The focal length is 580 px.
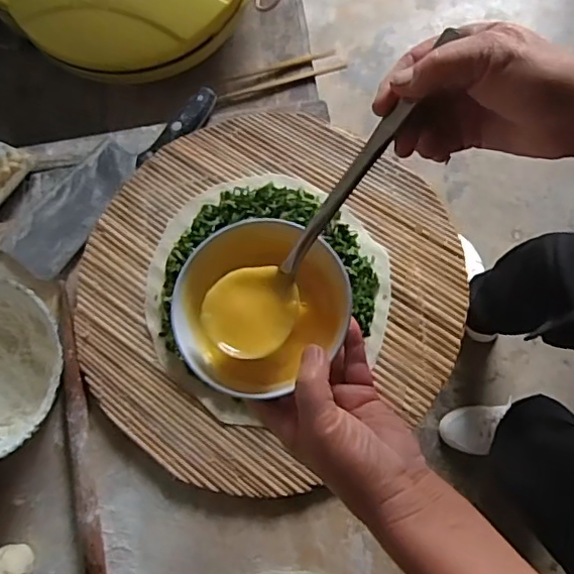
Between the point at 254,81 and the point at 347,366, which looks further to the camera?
the point at 254,81

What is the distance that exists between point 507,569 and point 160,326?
0.386m

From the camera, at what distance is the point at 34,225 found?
2.141 ft

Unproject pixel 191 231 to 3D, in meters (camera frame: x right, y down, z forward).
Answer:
(-0.100, -0.059, 0.608)

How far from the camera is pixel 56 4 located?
0.705 m

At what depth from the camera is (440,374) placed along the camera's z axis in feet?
1.858

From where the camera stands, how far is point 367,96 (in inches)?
56.09

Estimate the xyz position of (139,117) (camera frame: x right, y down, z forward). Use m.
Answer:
(-0.211, -0.244, 0.830)

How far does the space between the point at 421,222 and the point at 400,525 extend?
0.334m

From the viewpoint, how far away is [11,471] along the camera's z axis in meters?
0.597

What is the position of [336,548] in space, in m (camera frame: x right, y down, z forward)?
(0.047, 0.244, 0.547)

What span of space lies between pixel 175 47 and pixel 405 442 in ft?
1.817

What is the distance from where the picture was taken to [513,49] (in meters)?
0.313

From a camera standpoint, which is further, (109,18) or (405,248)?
(109,18)

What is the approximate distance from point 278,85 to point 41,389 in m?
0.478

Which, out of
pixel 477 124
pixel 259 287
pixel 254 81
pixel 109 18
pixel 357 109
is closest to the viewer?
pixel 477 124

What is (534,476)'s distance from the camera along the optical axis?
611mm

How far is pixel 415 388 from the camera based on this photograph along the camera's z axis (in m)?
0.564

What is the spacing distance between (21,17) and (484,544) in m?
0.754

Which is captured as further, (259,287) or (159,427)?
(159,427)

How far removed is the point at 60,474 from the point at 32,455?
0.119 ft

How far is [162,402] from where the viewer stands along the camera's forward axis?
0.583 meters

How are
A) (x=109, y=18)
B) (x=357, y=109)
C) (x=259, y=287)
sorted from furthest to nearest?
(x=357, y=109)
(x=109, y=18)
(x=259, y=287)
